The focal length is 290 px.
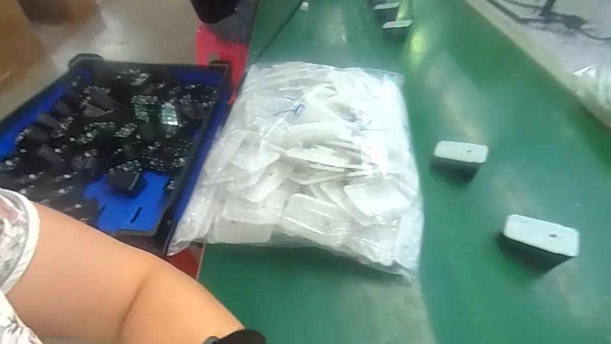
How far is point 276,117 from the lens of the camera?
0.346 m

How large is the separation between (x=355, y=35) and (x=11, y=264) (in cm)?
68.5

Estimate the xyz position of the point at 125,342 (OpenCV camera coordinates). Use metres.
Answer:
(-0.149, 0.141, 0.244)

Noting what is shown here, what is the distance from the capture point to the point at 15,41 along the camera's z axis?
1.406 m

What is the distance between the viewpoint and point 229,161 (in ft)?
1.152

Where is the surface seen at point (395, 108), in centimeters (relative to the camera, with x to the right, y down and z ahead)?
(12.3, -8.5, 39.9)

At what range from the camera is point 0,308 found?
16.9 cm

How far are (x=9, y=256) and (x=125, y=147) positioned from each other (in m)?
0.521

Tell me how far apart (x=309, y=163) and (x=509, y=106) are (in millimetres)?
1460

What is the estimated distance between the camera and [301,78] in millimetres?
405

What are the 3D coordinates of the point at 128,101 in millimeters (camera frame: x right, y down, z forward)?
(-435, -174, 724)

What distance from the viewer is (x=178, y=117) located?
720mm

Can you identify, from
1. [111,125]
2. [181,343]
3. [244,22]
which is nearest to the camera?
[181,343]

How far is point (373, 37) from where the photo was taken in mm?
694

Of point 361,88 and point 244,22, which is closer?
point 361,88

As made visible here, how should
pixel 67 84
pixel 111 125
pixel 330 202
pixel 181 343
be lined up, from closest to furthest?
pixel 181 343
pixel 330 202
pixel 111 125
pixel 67 84

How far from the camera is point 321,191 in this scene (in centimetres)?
31.9

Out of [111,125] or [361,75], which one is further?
[111,125]

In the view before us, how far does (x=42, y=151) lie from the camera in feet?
1.915

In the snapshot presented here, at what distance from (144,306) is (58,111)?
644mm

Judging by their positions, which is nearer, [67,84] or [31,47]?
[67,84]

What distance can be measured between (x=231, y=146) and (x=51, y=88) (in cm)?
60.4

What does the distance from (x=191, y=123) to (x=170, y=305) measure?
55.2cm
